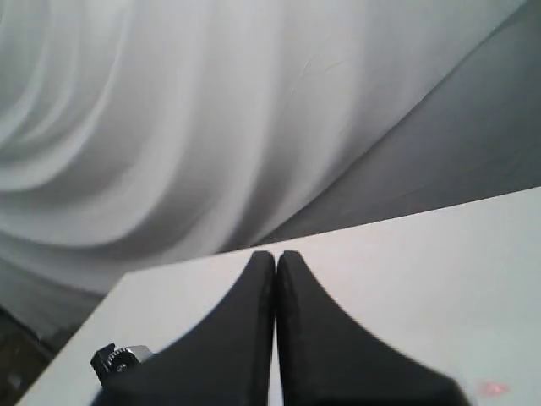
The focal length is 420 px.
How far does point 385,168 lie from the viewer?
3.275 ft

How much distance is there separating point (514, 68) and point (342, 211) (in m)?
0.52

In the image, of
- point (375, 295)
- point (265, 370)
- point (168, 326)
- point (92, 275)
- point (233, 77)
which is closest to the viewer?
point (265, 370)

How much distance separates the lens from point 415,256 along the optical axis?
61.5 cm

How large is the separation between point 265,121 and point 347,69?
222 mm

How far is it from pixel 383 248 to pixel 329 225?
1.697ft

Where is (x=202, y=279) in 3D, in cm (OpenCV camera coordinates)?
(-14.6, 20.2, 89.6)

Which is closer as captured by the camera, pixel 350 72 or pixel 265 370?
pixel 265 370

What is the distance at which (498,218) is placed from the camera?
1.919ft

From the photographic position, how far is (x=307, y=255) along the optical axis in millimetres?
762

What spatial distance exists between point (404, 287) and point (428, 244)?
82 mm

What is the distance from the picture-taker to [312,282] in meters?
0.10

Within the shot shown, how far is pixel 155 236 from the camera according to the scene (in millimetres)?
1290

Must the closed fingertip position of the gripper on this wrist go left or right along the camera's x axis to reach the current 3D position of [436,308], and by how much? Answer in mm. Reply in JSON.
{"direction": "right", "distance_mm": 206}

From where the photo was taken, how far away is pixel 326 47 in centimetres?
83.5

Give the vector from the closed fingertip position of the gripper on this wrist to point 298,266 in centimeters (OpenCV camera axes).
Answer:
(0.6, -1.3, -1.5)

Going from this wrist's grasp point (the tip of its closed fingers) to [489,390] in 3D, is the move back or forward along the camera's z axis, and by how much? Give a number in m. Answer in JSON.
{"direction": "forward", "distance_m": 0.298}

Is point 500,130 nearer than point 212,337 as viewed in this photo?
No

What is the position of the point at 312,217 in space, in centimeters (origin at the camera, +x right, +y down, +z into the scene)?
(11.9, 9.2, 117.9)

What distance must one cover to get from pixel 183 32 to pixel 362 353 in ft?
3.02

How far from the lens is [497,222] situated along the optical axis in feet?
1.90

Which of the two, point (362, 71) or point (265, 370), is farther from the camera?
point (362, 71)

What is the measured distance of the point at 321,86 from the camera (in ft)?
2.92

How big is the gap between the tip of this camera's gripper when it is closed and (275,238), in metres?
1.15

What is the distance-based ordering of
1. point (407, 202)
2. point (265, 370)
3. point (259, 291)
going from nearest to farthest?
1. point (265, 370)
2. point (259, 291)
3. point (407, 202)

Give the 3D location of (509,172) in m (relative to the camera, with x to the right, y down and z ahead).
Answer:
(0.516, -0.029, 0.909)

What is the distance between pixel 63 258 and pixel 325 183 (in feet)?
3.43
